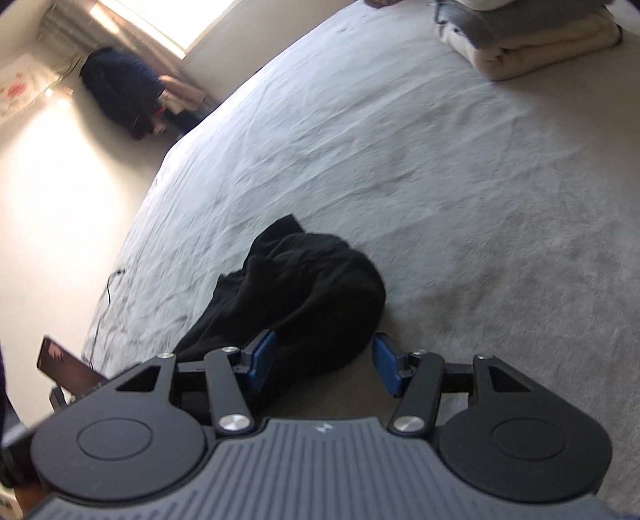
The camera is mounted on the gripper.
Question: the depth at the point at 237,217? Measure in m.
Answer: 0.406 metres

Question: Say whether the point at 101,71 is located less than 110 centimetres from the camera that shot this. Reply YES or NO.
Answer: NO

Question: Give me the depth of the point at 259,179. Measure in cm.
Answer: 42.6 centimetres

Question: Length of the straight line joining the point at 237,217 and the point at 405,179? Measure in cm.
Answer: 25.7 centimetres

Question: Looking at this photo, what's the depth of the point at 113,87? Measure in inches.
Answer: 64.5 inches

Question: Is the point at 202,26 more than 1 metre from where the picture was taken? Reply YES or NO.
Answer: YES

